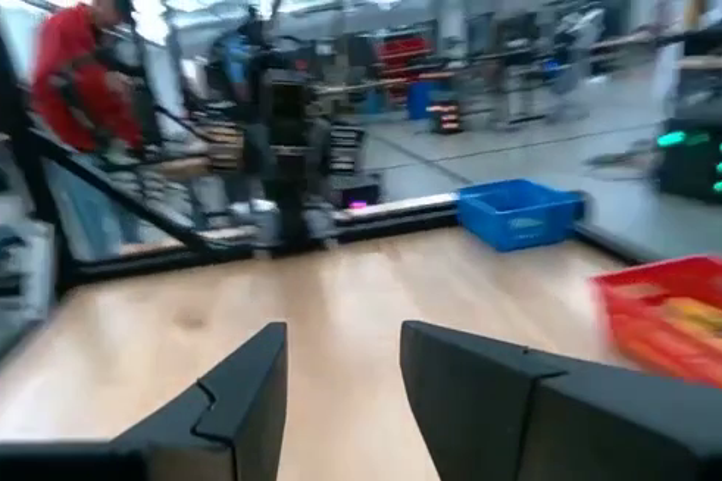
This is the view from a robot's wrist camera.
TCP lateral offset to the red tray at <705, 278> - 33 centimetres to the right
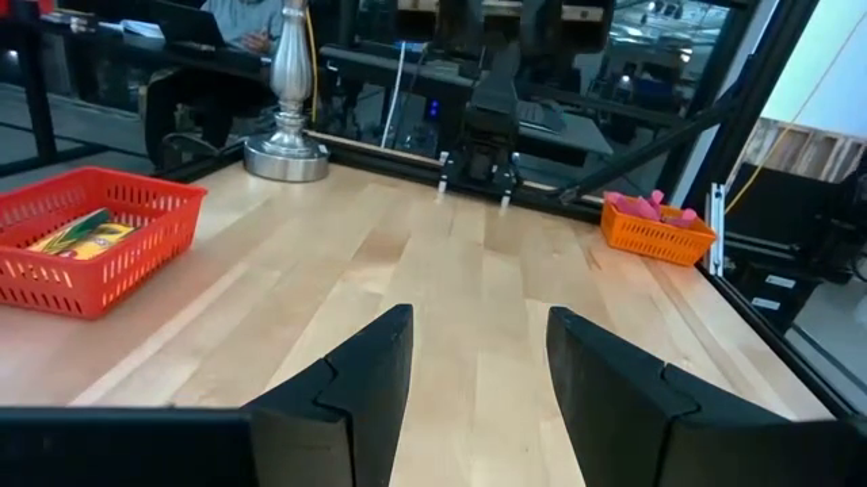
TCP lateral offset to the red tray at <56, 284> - 27 centimetres to the left
